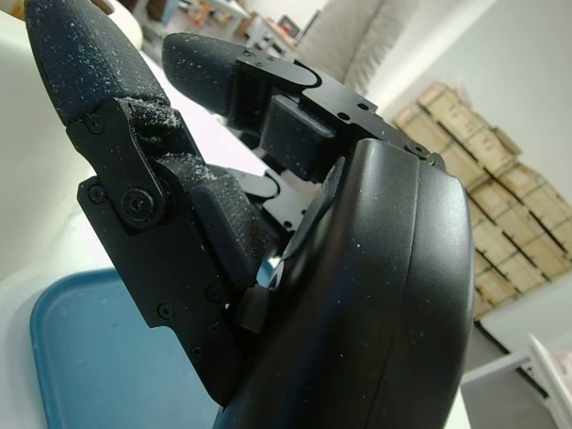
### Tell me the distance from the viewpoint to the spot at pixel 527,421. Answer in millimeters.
2533 millimeters

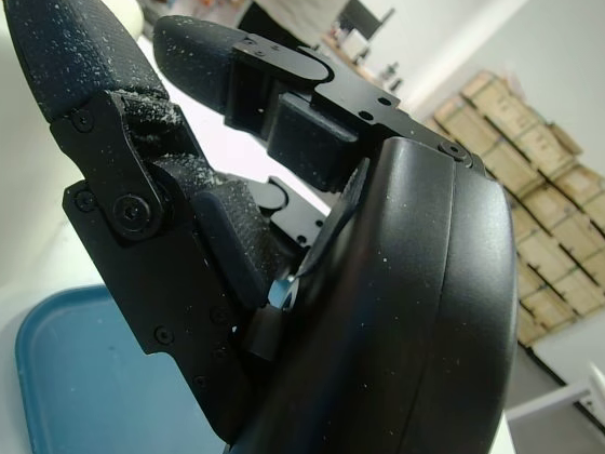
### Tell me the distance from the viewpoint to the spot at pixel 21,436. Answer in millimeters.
165 millimeters

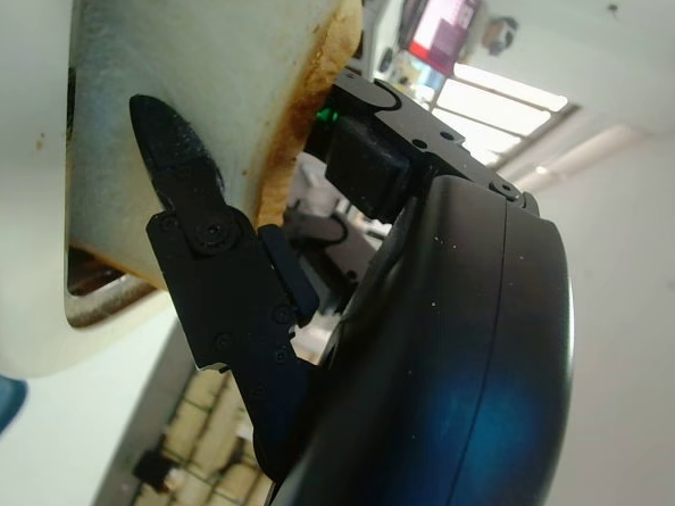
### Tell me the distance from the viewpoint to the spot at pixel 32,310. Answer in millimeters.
89 millimeters

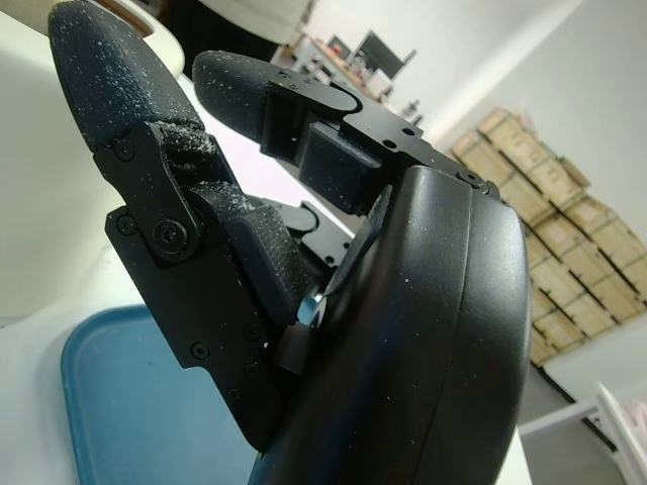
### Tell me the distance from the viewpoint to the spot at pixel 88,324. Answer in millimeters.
212 millimeters

